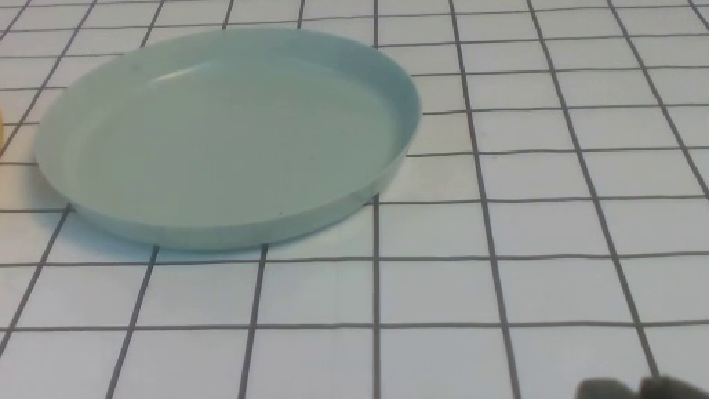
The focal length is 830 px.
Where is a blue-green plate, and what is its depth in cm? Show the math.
Position in the image: (215, 140)
Edges: (37, 156), (419, 122)
Size in pixels = √((419 - 37)² + (156 - 122)²) = 384 px
Real size ≈ 18.1 cm
Depth = focal length · real size / size in pixels = 830 · 18.1 / 384 = 39.1 cm
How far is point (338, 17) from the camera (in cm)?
53.2
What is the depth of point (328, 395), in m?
0.294
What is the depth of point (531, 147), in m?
0.407
